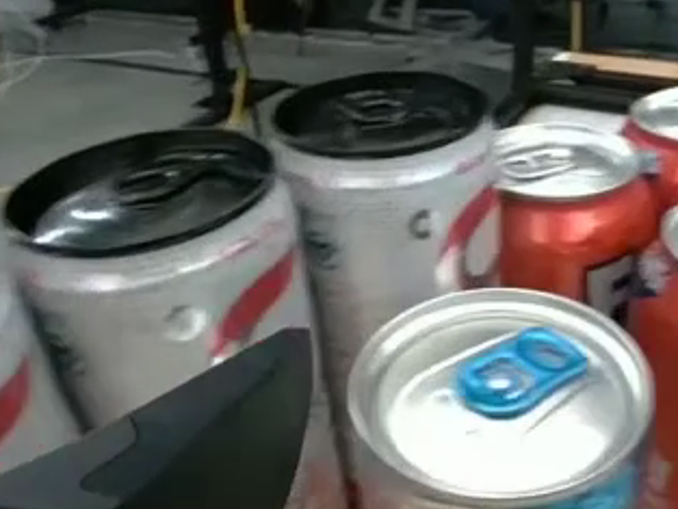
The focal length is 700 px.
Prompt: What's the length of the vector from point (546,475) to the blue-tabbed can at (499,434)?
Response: Approx. 0.01 m

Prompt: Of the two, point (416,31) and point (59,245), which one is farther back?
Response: Point (416,31)

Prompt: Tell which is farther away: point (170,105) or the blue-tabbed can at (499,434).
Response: Point (170,105)

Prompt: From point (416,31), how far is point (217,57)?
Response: Approx. 0.79 m

